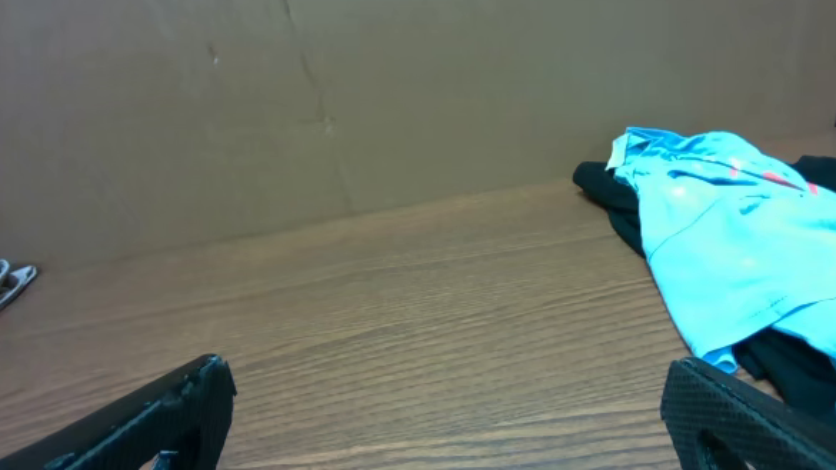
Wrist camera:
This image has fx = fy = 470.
<question>distance left right from fingers to the light blue garment at x=770, y=253 (millimeters)? Digits only. Positive means right.</question>
<answer>+234</answer>
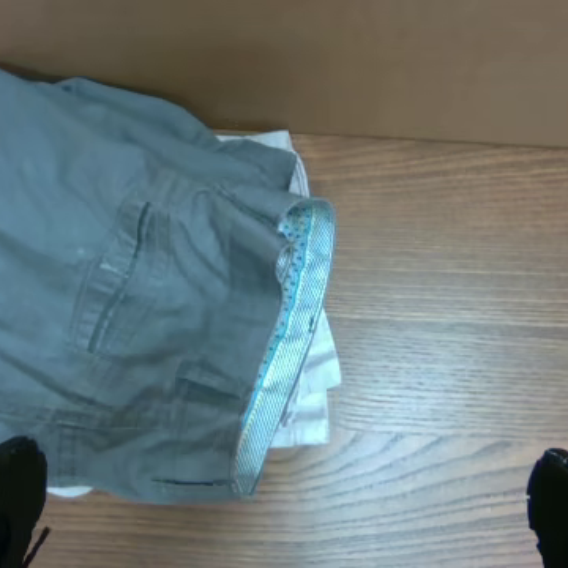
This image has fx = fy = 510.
<question>distance left right from fingers to the grey cloth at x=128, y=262 (millimeters)? Digits only. Use signs: + is right.</question>
<answer>-113</answer>
